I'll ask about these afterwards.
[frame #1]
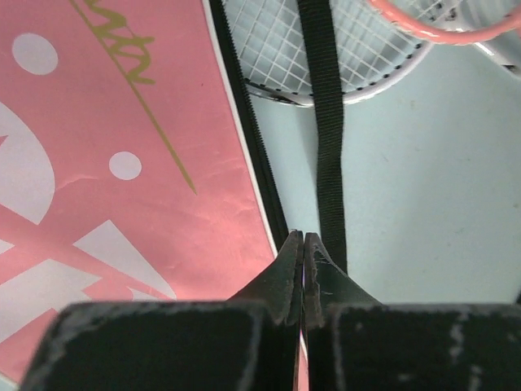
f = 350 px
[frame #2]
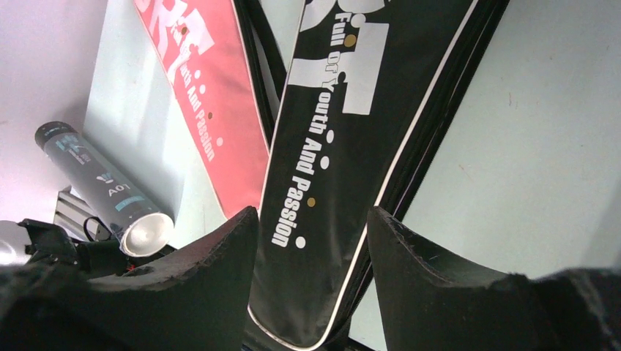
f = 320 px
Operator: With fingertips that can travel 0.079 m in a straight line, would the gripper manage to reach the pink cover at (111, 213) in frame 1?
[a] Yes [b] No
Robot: b
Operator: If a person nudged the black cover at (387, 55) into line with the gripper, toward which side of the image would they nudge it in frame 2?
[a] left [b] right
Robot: a
